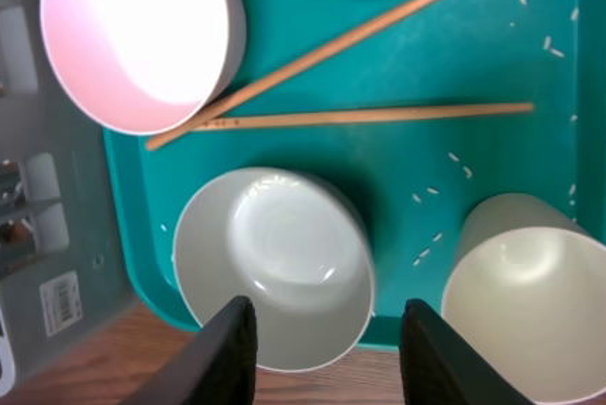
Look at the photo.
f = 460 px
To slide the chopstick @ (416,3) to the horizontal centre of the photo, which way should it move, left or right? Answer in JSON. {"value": "left"}
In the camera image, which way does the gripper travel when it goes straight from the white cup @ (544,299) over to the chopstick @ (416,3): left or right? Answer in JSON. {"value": "left"}
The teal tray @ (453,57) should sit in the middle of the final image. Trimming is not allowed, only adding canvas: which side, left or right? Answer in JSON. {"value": "right"}
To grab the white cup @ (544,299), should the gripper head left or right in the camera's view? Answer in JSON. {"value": "right"}
